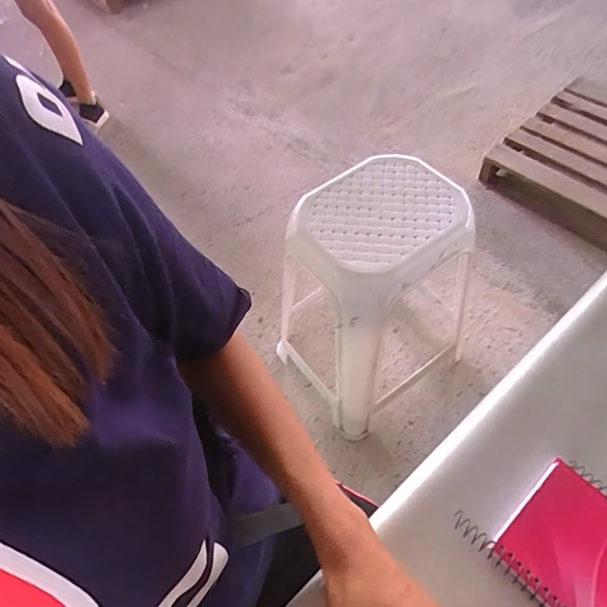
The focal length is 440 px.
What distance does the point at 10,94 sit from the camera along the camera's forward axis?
0.538ft

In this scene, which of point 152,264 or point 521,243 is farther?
point 521,243

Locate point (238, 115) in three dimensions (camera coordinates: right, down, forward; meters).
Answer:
(-0.242, -0.697, 1.627)

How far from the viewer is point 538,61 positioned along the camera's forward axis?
1519 millimetres

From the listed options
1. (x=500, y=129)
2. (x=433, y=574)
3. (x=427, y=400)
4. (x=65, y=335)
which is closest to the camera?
(x=65, y=335)

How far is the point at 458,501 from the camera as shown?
315 mm

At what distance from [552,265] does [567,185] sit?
0.237 m

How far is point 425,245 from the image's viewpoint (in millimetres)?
745

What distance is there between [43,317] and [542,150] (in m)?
1.472

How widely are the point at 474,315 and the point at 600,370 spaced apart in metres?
0.925

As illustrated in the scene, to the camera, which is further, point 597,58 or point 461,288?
point 597,58

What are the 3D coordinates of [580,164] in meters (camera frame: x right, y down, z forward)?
(0.782, -0.392, 1.240)

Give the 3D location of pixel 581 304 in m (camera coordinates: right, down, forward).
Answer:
(0.253, 0.001, 0.401)

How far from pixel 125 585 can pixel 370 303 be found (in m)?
0.594

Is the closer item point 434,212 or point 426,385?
point 434,212

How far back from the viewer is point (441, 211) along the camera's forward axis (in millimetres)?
769

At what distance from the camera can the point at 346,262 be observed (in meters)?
0.742

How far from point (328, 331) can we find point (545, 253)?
0.675 meters

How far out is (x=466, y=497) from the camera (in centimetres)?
31.6

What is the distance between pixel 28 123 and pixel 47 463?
13.1cm

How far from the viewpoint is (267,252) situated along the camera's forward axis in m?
1.521

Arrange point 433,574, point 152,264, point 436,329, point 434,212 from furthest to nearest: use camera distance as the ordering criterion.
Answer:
point 436,329, point 434,212, point 433,574, point 152,264

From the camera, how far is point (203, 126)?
1748 millimetres
